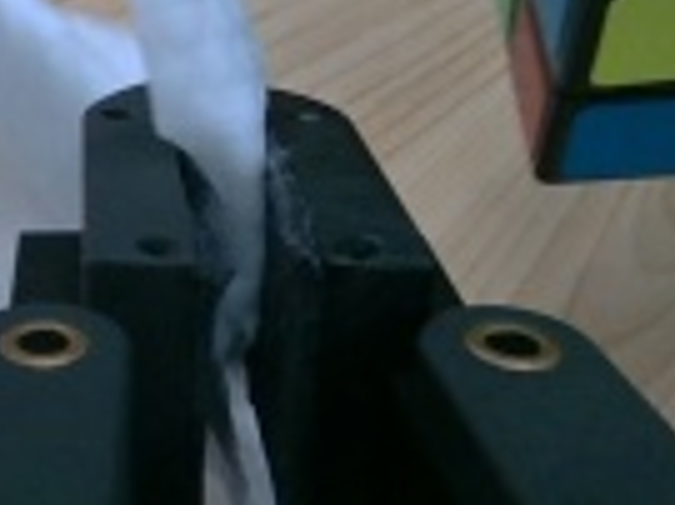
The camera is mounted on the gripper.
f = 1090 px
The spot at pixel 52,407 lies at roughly 0.065 m from the camera.
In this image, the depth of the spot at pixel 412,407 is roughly 0.079 m.
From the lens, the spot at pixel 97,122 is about 0.102 m away.
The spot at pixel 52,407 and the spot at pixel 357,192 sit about 0.036 m from each other.
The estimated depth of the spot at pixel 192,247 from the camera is 0.080 m.
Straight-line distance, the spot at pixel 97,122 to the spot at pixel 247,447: 0.033 m.
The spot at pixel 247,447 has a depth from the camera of 0.097 m.
